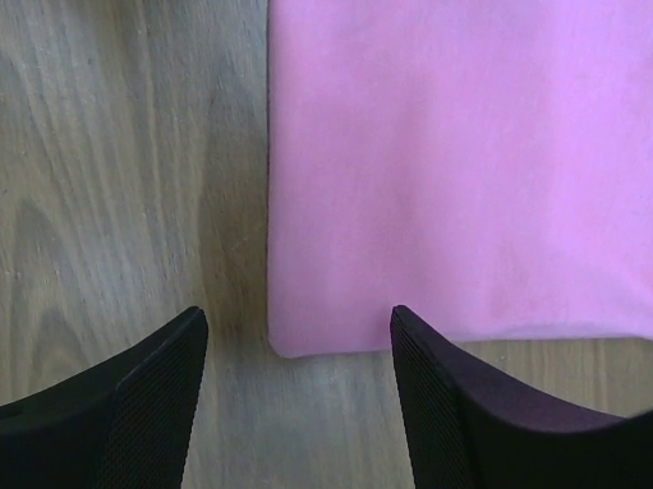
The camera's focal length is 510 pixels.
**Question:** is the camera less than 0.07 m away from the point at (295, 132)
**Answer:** No.

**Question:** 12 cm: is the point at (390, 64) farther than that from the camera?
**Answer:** Yes.

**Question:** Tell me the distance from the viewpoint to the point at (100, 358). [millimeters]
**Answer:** Around 165 mm.

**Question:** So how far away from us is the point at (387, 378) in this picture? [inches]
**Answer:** Around 7.1 in.

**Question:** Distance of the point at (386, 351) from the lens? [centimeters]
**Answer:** Around 17.9 cm.

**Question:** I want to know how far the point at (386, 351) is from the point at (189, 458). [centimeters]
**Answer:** Around 7.9 cm.

